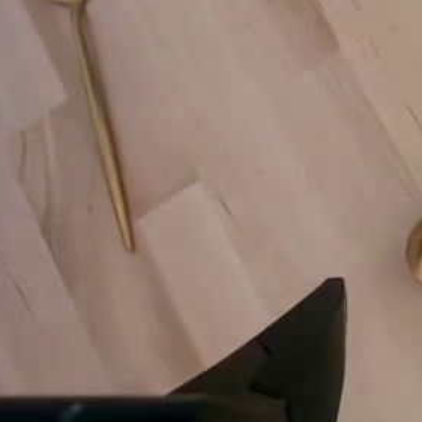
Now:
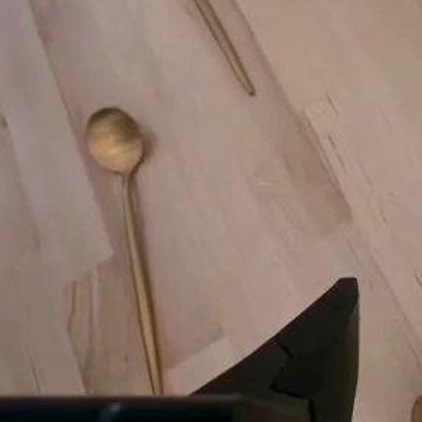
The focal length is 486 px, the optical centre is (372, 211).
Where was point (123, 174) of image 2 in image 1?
[71, 6]
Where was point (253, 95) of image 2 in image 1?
out of view
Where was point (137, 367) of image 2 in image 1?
[103, 218]
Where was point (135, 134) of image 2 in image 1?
out of view
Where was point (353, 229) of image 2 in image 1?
[340, 60]
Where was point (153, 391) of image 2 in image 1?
[123, 239]
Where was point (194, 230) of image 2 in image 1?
[159, 67]
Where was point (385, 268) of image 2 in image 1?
[375, 101]
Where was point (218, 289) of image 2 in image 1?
[190, 129]
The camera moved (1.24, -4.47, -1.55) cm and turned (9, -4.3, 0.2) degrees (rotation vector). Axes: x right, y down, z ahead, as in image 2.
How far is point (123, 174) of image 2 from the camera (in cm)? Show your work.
Match in image 1: (71, 6)
Lens distortion: too large to triangulate
Estimated depth: about 30.0 cm
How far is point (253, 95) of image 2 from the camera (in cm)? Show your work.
Match in image 1: out of view, so can't triangulate
Estimated depth: about 29.4 cm
